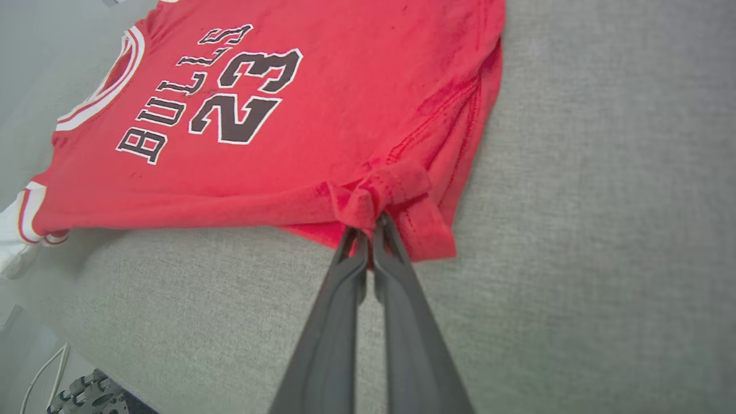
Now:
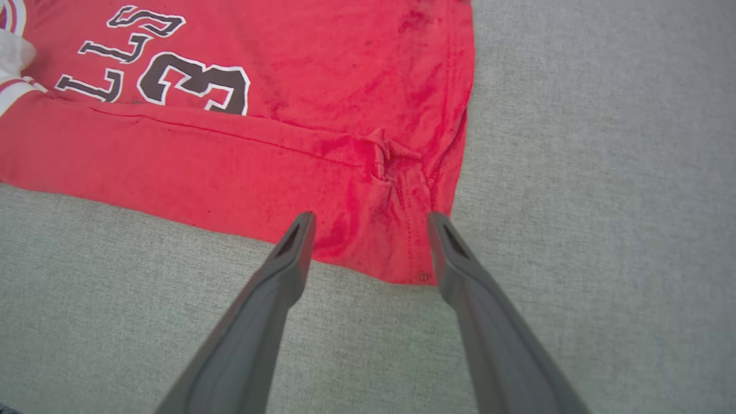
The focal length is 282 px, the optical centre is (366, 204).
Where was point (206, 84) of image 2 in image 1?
[267, 67]
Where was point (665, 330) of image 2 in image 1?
out of view
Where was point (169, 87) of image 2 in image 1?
[240, 76]
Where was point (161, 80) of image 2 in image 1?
[235, 73]
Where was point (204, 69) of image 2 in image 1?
[266, 56]
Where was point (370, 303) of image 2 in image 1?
hidden
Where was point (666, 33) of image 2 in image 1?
out of view
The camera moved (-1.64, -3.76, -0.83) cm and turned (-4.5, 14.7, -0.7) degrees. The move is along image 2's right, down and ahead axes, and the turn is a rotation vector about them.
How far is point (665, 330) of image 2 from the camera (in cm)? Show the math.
Match in image 1: out of view, so can't triangulate
Estimated depth: about 14.5 cm
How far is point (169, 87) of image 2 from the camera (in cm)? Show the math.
Match in image 1: (240, 76)
Lens distortion: small
With the camera's turn undone = (240, 76) rotated by (4.5, -14.7, 0.7) degrees = (133, 20)
Disparity in y = 20 - 87 = -67 px
Pixels from centre = 20 - 204 = -184 px
Depth = (focal length * move down - pixels from centre * move ahead) / disparity = (282 * (-3.76) - (-184) * (-0.83)) / (-67) = (-1060.32 - 152.72) / (-67) = -1213.04 / (-67) = 18.1 cm
